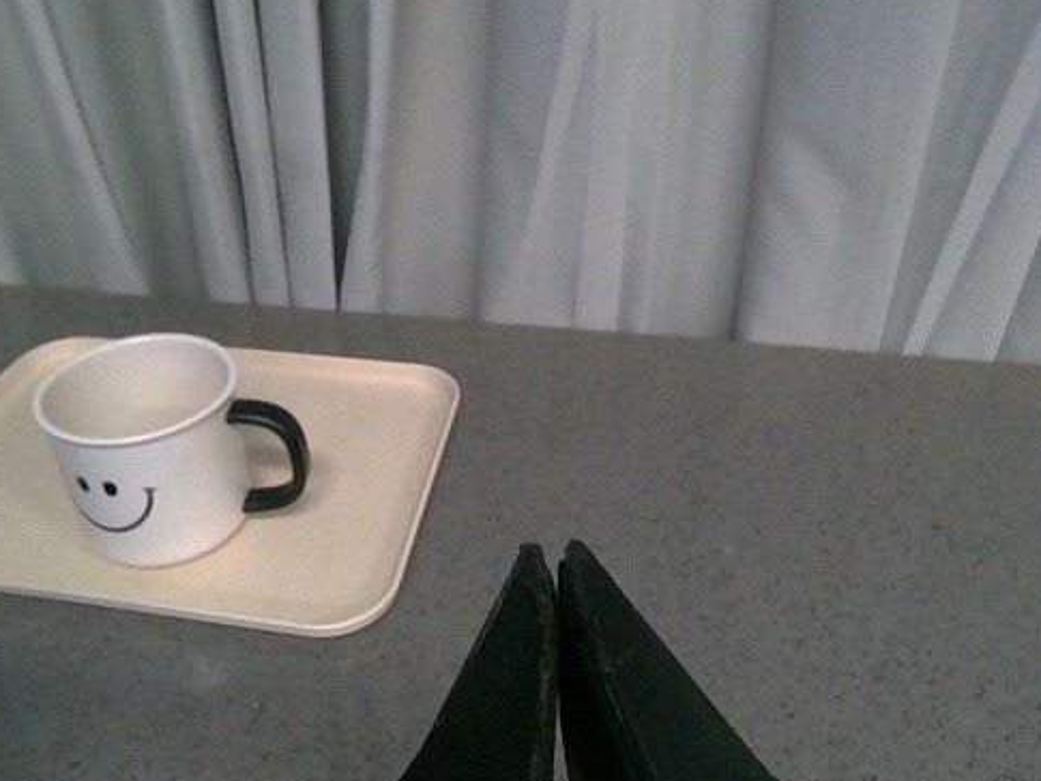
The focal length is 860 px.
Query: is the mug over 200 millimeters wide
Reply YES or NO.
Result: NO
